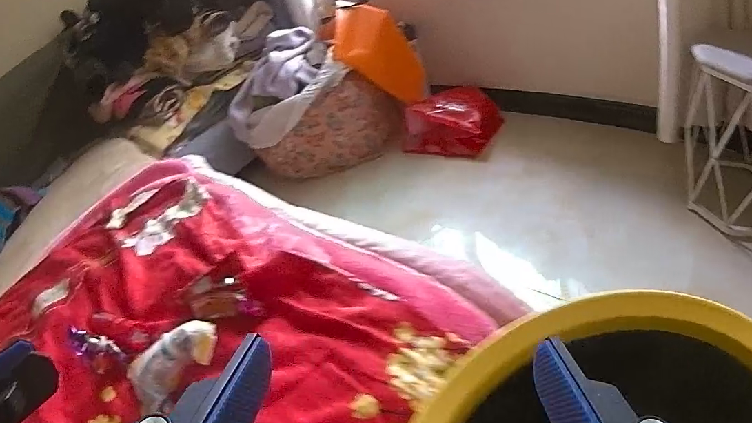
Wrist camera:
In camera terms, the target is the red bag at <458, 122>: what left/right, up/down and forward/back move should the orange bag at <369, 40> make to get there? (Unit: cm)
right: 30.7 centimetres, down: 29.4 centimetres, forward: 4.1 centimetres
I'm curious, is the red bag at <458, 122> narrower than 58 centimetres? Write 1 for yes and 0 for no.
1
